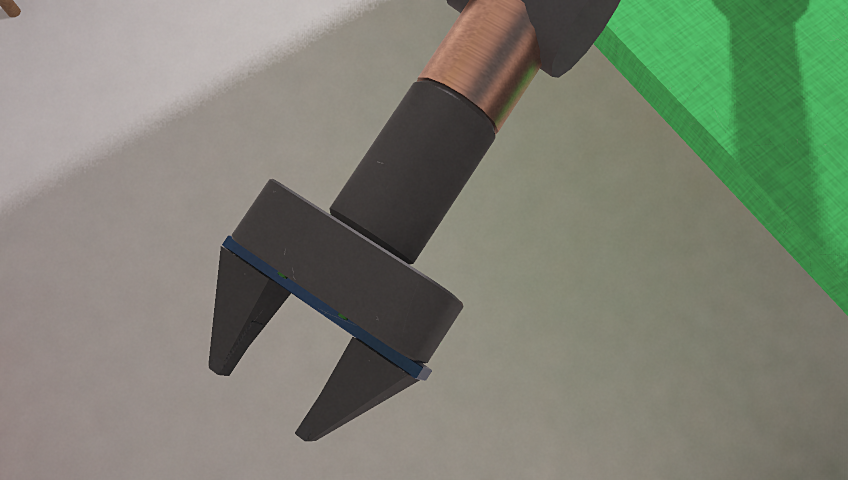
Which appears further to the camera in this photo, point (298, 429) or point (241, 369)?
point (241, 369)

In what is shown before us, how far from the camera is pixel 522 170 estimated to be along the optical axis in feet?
4.706

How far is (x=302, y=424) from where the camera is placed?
1.058ft

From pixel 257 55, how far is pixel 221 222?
376 millimetres

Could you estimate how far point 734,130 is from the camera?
546 millimetres

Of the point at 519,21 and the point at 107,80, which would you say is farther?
the point at 107,80

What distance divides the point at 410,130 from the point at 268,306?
0.106m

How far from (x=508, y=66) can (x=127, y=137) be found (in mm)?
1303

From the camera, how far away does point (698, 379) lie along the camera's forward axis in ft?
4.222

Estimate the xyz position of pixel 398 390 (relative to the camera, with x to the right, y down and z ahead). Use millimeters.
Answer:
(-11, 67, 330)

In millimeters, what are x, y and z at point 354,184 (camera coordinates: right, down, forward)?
(-31, -25, 329)

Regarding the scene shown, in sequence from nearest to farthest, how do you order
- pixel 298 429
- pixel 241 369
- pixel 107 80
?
1. pixel 298 429
2. pixel 241 369
3. pixel 107 80

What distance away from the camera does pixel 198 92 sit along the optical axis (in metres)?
1.502

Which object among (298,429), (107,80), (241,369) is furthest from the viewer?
(107,80)

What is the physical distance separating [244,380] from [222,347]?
99.9 cm

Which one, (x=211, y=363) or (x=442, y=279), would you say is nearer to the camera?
(x=211, y=363)

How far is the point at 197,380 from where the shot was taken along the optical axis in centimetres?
129.2

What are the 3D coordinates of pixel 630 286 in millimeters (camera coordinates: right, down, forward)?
(377, 85, 1348)

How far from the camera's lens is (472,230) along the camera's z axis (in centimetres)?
139.0

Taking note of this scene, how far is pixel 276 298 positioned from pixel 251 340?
0.023 m

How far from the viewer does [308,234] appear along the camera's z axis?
319mm

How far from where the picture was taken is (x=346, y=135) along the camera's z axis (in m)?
1.464

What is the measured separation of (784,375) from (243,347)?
3.931 ft
